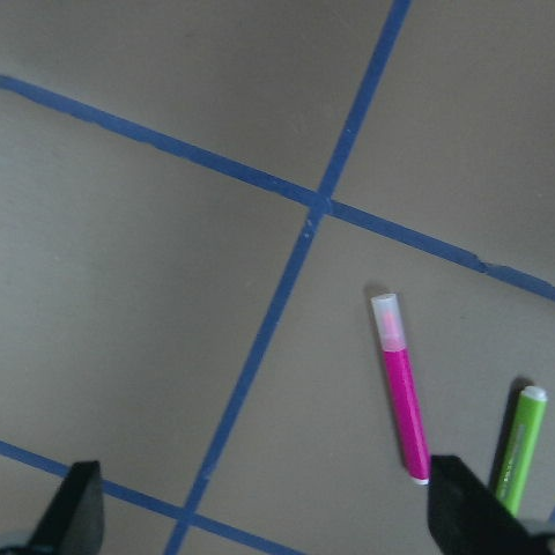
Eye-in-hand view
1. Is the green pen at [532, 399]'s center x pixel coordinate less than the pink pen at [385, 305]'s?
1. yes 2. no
2
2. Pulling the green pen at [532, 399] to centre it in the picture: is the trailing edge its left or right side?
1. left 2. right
2
